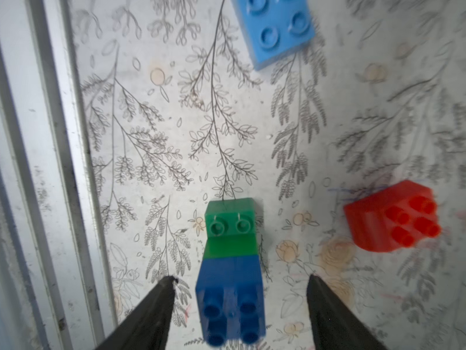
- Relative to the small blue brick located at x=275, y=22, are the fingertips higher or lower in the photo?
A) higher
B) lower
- B) lower
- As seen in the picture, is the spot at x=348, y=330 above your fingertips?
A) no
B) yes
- A) no
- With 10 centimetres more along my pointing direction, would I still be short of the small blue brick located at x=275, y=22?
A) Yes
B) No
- B) No
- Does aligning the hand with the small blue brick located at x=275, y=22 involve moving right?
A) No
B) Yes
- B) Yes
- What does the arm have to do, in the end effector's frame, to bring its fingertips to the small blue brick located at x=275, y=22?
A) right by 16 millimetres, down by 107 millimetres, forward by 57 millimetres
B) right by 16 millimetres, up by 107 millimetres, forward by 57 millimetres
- B) right by 16 millimetres, up by 107 millimetres, forward by 57 millimetres
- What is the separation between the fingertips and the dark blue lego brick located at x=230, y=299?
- 9 millimetres
